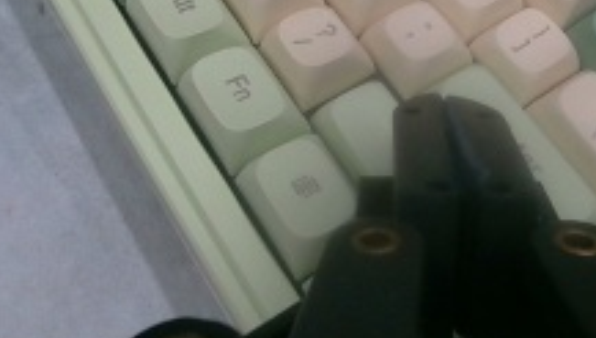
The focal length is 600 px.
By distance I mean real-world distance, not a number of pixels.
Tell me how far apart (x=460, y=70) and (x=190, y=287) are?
0.070 m

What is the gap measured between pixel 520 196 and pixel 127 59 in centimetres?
8.5

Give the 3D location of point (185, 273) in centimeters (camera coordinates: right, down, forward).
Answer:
(-2.2, 2.1, 12.9)

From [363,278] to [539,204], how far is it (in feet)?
0.086

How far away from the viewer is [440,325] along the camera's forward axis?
8.1 centimetres

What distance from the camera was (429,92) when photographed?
0.114 metres

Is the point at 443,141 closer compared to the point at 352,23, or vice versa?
the point at 443,141

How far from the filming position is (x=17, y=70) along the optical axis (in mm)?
149

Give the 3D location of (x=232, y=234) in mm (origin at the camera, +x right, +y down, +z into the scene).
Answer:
(-11, 12, 110)

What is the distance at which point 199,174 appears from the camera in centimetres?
11.5

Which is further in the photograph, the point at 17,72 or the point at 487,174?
the point at 17,72

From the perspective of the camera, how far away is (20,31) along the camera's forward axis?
0.503ft

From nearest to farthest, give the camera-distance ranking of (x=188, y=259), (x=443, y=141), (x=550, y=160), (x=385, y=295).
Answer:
(x=385, y=295), (x=443, y=141), (x=550, y=160), (x=188, y=259)

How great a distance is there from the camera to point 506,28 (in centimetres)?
11.8

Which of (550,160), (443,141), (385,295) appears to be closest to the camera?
(385,295)

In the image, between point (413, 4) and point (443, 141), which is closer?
point (443, 141)

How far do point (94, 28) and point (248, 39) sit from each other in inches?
1.27

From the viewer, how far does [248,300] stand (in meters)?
0.106

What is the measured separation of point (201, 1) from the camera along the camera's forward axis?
123mm

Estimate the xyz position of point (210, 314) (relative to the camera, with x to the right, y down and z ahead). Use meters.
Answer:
(-0.017, 0.029, 0.126)

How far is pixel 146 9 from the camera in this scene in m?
0.121

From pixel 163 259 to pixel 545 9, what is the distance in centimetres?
9.7
